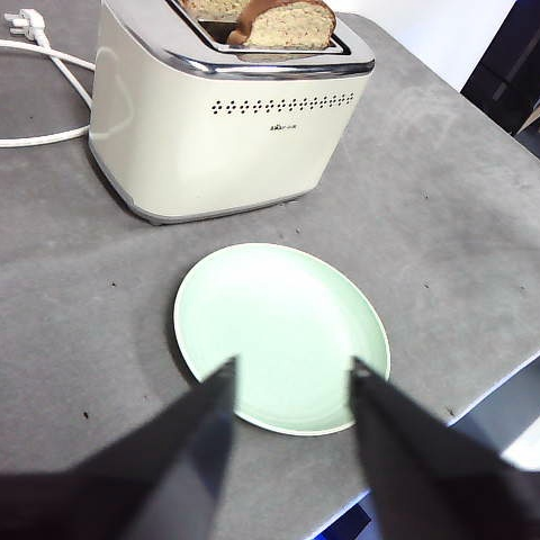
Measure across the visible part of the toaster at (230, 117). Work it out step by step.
Real size ≈ 24.7 cm
Edges: (92, 104), (343, 129)
Size in pixels = √((343 − 92)² + (129 − 104)²) = 252 px
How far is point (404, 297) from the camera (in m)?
0.568
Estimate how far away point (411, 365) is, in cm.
50.4
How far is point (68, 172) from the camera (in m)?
0.510
